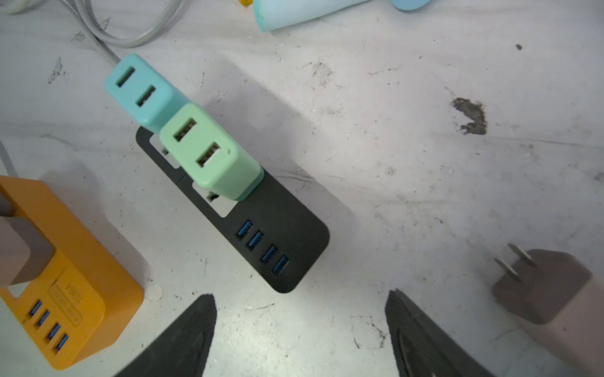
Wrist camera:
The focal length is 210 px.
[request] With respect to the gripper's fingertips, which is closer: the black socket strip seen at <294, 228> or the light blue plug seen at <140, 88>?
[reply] the black socket strip
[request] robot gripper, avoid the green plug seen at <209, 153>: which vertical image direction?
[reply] down
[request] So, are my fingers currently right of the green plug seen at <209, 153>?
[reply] yes
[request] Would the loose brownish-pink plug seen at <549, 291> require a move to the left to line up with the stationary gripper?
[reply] yes
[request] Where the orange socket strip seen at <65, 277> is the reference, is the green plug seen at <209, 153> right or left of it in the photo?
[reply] right
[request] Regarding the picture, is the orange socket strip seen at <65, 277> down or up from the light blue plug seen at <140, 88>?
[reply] down
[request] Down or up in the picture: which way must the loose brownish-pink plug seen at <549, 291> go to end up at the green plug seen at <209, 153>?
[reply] up
